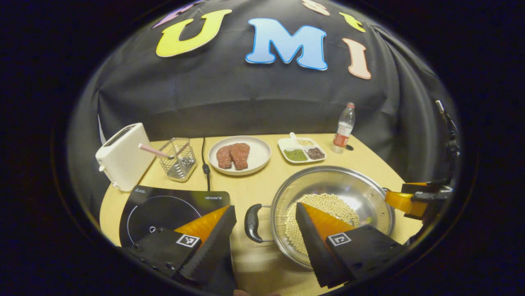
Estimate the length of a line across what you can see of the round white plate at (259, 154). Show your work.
Real size ~ 22.3 cm
Opposite edges: (208, 155), (270, 155)
Size in the image = 270 - 208 = 62 px
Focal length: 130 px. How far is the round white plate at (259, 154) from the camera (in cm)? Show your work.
Depth = focal length * real size / size in the image = 130 * 22.3 / 62 = 46.8 cm
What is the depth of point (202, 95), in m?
0.468
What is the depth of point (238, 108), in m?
0.529
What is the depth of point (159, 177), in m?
0.345
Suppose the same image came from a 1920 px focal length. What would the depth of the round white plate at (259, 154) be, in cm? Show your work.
Depth = focal length * real size / size in the image = 1920 * 22.3 / 62 = 690.6 cm
